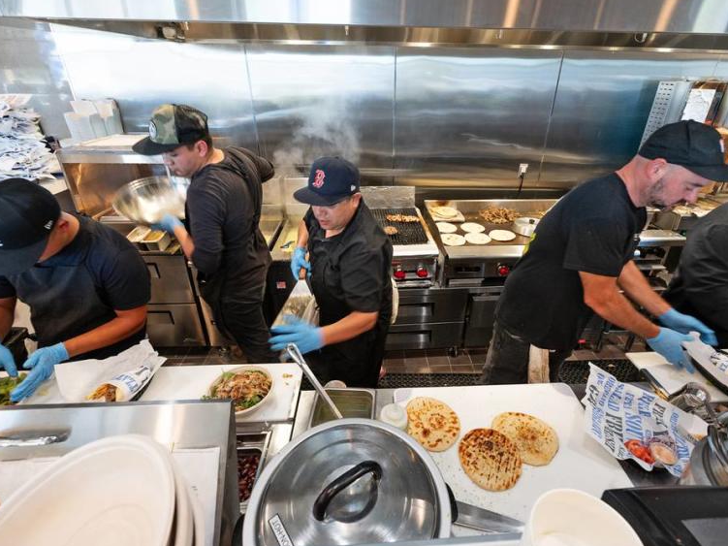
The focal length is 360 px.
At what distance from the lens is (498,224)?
12.6 feet

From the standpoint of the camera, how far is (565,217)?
1849 millimetres

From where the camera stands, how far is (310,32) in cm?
346

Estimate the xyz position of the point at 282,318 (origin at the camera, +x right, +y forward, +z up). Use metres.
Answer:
(-0.49, 2.25, -0.28)

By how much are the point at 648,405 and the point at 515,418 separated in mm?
519

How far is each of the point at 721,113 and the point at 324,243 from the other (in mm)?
4181

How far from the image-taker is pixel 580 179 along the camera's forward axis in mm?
4042

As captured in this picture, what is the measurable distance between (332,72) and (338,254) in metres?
2.59

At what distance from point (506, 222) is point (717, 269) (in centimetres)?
208

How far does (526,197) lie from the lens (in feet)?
13.8

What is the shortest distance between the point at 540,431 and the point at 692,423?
0.58 meters

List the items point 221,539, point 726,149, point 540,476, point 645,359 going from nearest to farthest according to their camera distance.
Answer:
point 221,539 → point 540,476 → point 645,359 → point 726,149

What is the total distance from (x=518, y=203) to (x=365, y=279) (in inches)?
116

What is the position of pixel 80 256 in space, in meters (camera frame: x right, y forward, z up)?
(-1.35, 1.84, 0.08)

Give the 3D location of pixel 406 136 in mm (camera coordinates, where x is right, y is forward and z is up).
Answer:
(493, 3928, 1516)

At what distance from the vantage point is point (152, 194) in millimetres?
3511

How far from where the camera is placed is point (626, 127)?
12.3 feet

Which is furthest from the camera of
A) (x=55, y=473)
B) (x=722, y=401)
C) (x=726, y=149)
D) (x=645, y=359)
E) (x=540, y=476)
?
(x=726, y=149)

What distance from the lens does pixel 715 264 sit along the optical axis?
193 centimetres

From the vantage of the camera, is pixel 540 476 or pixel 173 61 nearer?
pixel 540 476

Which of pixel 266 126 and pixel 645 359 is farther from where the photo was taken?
pixel 266 126

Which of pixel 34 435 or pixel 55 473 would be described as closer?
pixel 55 473

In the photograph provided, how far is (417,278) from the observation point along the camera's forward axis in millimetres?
3388
